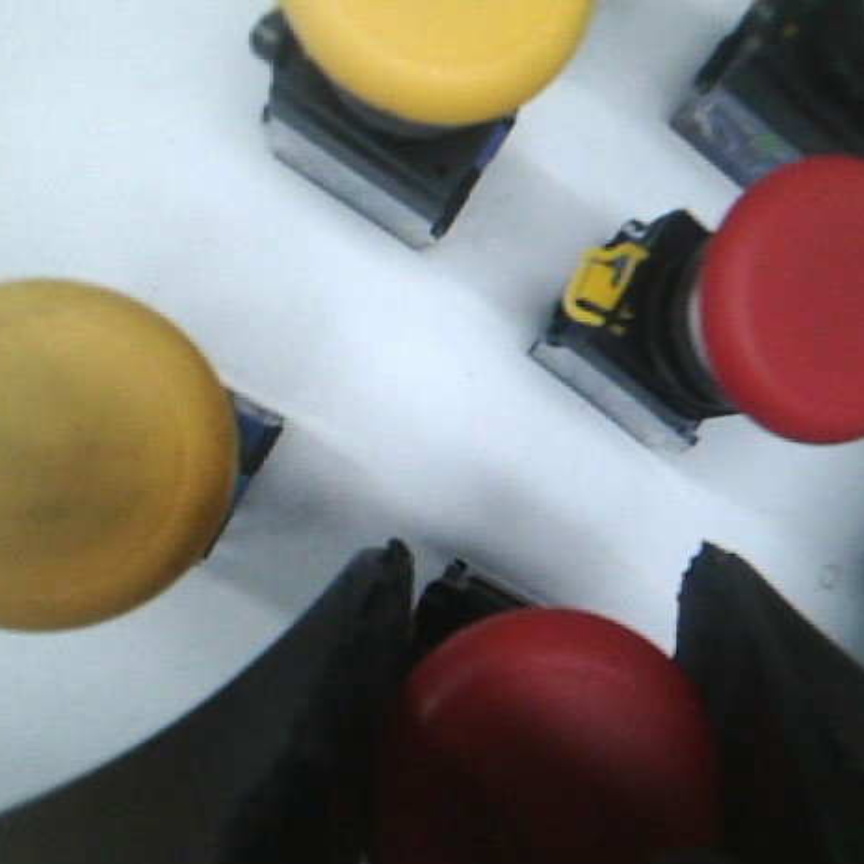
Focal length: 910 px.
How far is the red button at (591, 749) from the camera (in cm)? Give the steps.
Physical size ~ 3.6 cm
Opposite edges: (385, 749), (712, 749)
Size in pixels = 712 - 385 = 327 px
Depth = focal length * physical size / size in pixels = 910 * 3.6 / 327 = 10.0 cm
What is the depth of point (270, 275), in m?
0.17
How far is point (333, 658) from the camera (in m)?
0.09
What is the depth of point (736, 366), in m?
0.12
